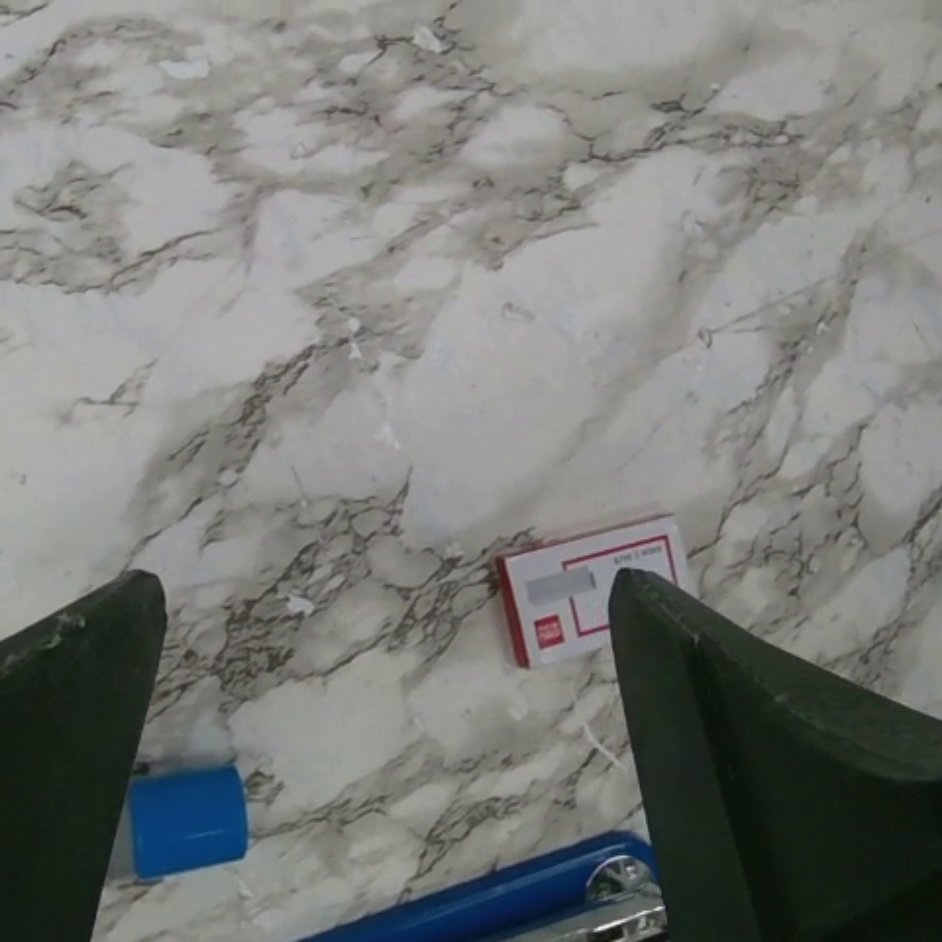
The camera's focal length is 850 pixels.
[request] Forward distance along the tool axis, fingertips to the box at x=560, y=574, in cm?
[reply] 8.3
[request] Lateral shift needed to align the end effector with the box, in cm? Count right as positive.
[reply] +5.2
